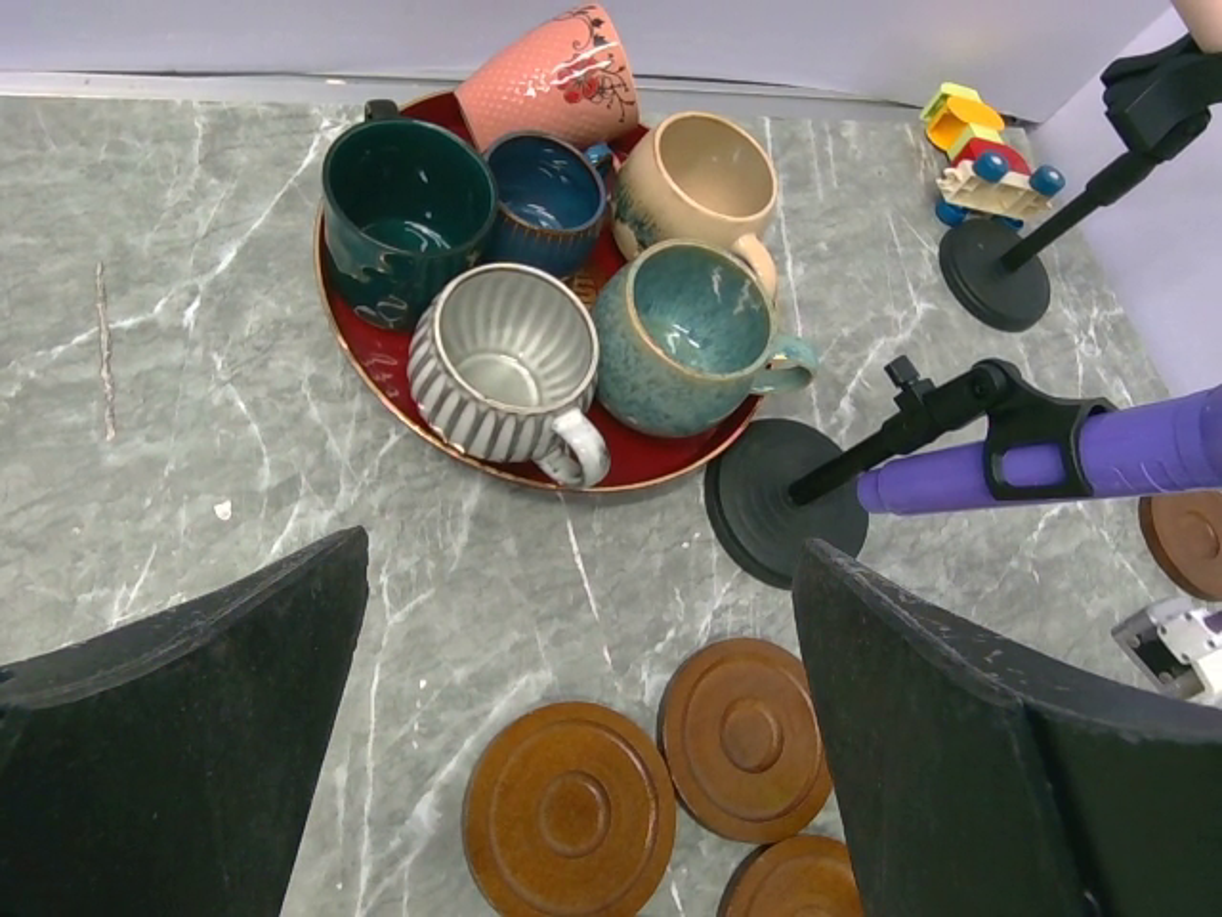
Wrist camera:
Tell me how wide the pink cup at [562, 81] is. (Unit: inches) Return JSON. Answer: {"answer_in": 2.7}
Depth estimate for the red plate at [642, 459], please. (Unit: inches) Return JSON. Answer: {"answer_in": 18.1}
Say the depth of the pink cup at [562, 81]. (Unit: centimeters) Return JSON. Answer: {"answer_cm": 45.2}
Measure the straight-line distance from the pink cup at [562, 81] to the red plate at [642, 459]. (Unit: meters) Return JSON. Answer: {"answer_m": 0.235}
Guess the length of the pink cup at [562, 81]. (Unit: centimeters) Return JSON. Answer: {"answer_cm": 10.4}
